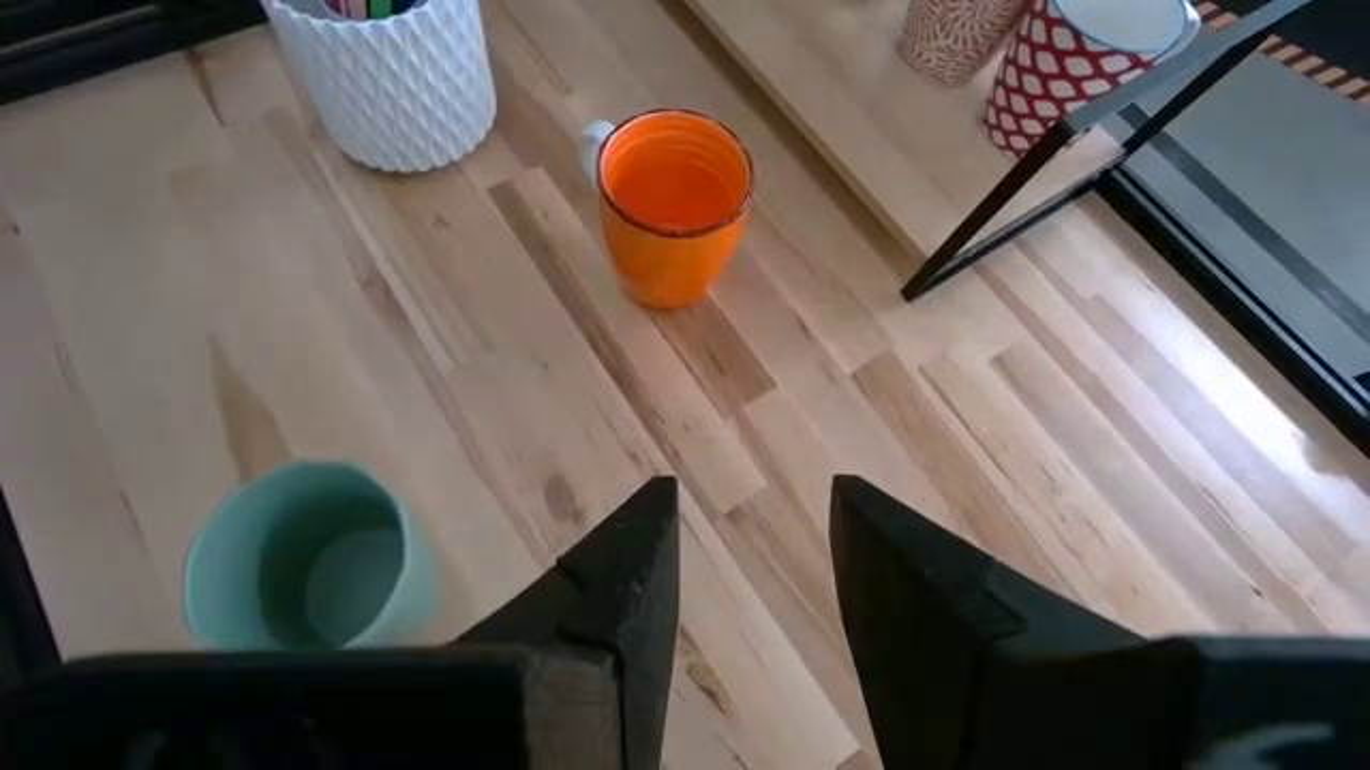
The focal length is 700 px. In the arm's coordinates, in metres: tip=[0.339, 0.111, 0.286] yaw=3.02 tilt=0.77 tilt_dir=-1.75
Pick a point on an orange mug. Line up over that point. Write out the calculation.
Orange mug: pixel (668, 161)
Going straight down, the gripper lands at: (688, 639)
Error right in the picture ≈ -0.017 m
Error up in the picture ≈ 0.263 m
Picture right, in the arm's axes = (cos(yaw), sin(yaw)) = (cos(3.02), sin(3.02)) = (-0.993, 0.121)
Picture up, in the arm's axes = (-sin(yaw), cos(yaw)) = (-0.121, -0.993)
Move = error right * picture right + error up * picture up = -0.017 * (-0.993, 0.121) + 0.263 * (-0.121, -0.993) = (-0.015, -0.263) m
Goal = tip + move = (0.339, 0.111) + (-0.015, -0.263) = (0.324, -0.152) m
Length of the move = sqrt((-0.015)^2 + (-0.263)^2) = 0.263 m
Lined up before the move (within 0.02 m)? 0.263 >= 0.02, so no
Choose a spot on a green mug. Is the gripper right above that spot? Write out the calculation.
Green mug: pixel (311, 578)
Going straight down, the gripper lands at: (688, 639)
Error right in the picture ≈ -0.201 m
Error up in the picture ≈ 0.028 m
Picture right, in the arm's axes = (cos(yaw), sin(yaw)) = (cos(3.02), sin(3.02)) = (-0.993, 0.121)
Picture up, in the arm's axes = (-sin(yaw), cos(yaw)) = (-0.121, -0.993)
Move = error right * picture right + error up * picture up = -0.201 * (-0.993, 0.121) + 0.028 * (-0.121, -0.993) = (0.196, -0.052) m
Goal = tip + move = (0.339, 0.111) + (0.196, -0.052) = (0.535, 0.059) m
Length of the move = sqrt(0.196^2 + (-0.052)^2) = 0.203 m
Lined up (within 0.02 m)? 0.203 >= 0.02, so no
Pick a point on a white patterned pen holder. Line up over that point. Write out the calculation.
White patterned pen holder: pixel (392, 71)
Going straight down, the gripper lands at: (688, 639)
Error right in the picture ≈ -0.179 m
Error up in the picture ≈ 0.305 m
Picture right, in the arm's axes = (cos(yaw), sin(yaw)) = (cos(3.02), sin(3.02)) = (-0.993, 0.121)
Picture up, in the arm's axes = (-sin(yaw), cos(yaw)) = (-0.121, -0.993)
Move = error right * picture right + error up * picture up = -0.179 * (-0.993, 0.121) + 0.305 * (-0.121, -0.993) = (0.141, -0.325) m
Goal = tip + move = (0.339, 0.111) + (0.141, -0.325) = (0.480, -0.214) m
Length of the move = sqrt(0.141^2 + (-0.325)^2) = 0.354 m
Lined up before the move (within 0.02 m)? 0.354 >= 0.02, so no
